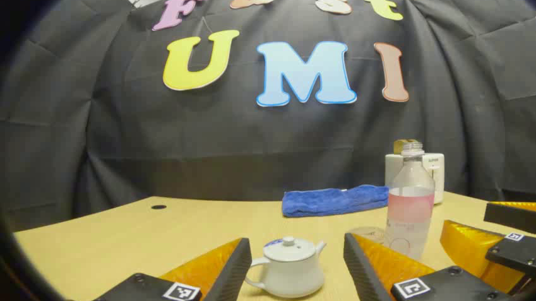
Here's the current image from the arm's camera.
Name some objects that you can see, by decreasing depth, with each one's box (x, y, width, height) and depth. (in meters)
brown letter I: [374, 42, 35, 60], 0.777 m
blue letter M: [256, 41, 101, 66], 0.767 m
yellow letter U: [164, 30, 75, 61], 0.729 m
blue towel: [282, 185, 106, 32], 0.593 m
white box: [384, 153, 60, 51], 0.476 m
clear plastic bottle: [386, 142, 49, 118], 0.206 m
white teapot: [245, 237, 81, 61], 0.190 m

